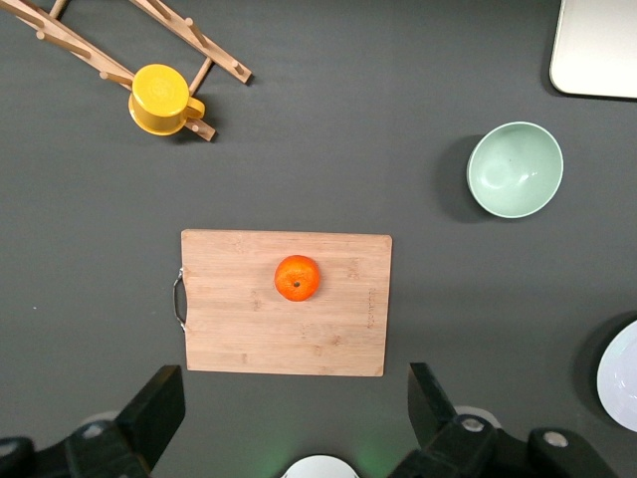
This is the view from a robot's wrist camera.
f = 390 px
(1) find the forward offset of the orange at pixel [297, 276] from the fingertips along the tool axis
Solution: 39.3 cm
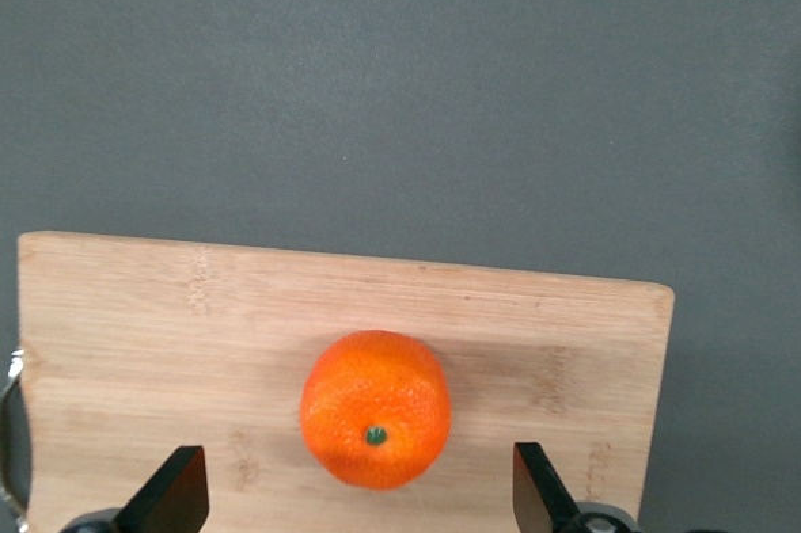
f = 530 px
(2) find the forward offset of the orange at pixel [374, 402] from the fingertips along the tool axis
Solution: 5.3 cm
